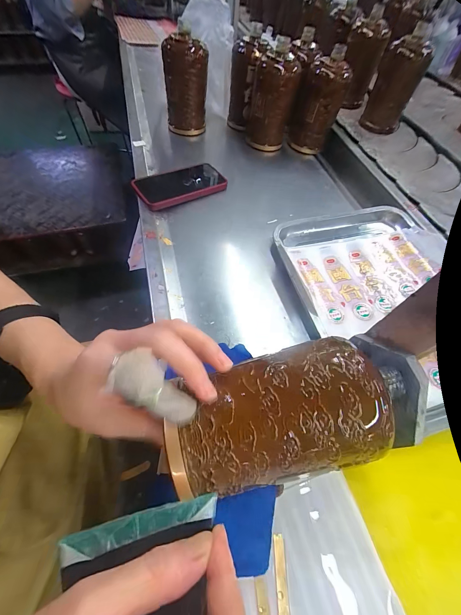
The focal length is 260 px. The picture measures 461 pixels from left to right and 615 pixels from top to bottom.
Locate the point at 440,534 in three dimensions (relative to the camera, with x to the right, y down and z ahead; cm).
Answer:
(19.9, 21.6, 24.3)

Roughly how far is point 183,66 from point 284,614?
799mm

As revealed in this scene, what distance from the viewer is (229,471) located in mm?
161

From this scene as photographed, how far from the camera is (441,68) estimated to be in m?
1.081

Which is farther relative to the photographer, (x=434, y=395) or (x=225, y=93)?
(x=225, y=93)

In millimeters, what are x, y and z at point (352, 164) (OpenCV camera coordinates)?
(268, -313, 562)

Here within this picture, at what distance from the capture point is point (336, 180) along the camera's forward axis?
580 millimetres

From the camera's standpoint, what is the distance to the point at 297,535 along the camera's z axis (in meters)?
0.234

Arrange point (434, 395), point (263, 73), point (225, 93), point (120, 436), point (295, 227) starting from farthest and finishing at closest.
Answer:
point (225, 93), point (263, 73), point (295, 227), point (434, 395), point (120, 436)

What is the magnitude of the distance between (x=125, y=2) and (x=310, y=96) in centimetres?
113.0

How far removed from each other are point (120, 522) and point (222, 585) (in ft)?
0.232

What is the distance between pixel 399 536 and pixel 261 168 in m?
0.689

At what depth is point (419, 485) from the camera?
0.262 m

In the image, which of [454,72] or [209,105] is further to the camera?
[454,72]

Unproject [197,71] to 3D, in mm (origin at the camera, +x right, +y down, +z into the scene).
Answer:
(-67, -476, 517)

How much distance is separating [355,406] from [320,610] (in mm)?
189

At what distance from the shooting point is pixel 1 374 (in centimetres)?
26.4

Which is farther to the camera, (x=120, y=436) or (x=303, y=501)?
(x=303, y=501)

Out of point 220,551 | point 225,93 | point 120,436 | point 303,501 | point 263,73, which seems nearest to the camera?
point 220,551

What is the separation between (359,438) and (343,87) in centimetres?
67.8

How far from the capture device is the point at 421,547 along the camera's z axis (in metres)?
0.235

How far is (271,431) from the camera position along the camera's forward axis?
0.530ft

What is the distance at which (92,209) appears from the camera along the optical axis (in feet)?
3.396
